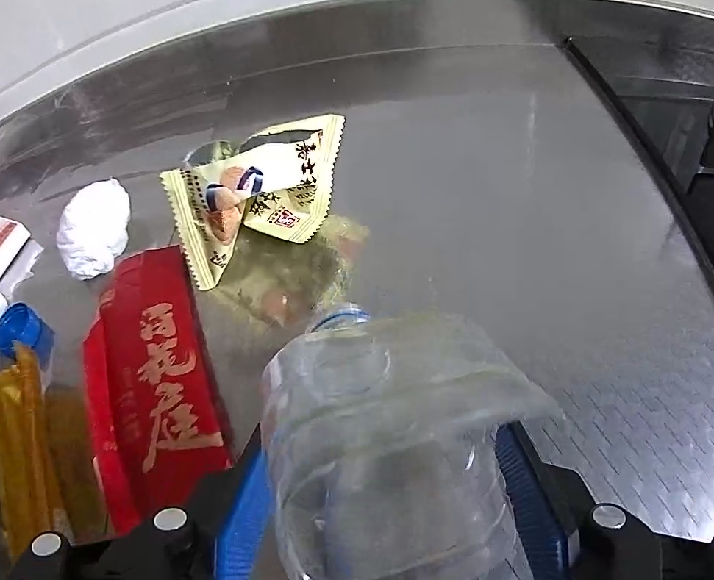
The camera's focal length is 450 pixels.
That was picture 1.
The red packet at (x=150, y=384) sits 0.163m from the camera.
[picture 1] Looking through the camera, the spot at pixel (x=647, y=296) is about 0.165m away.
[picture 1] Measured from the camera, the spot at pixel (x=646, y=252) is 0.179m away.
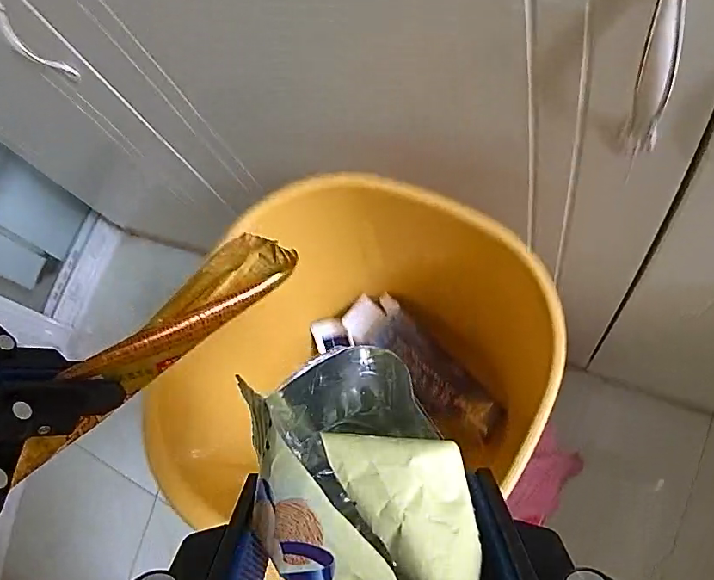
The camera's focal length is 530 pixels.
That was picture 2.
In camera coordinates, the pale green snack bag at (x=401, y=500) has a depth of 0.083m.
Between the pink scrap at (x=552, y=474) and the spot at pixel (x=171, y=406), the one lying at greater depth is the pink scrap at (x=552, y=474).
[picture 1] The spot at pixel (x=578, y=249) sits 0.186m from the camera.
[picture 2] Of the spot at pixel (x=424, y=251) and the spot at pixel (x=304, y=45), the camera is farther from the spot at pixel (x=424, y=251).
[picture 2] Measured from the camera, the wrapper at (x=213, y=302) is 0.194m away.
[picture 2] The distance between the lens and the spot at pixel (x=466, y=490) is 0.088m.
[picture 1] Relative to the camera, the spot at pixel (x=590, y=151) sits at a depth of 0.226m.
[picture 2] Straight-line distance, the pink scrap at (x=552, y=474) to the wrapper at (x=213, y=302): 0.381m.
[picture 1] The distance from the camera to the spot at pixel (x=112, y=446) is 0.148m.
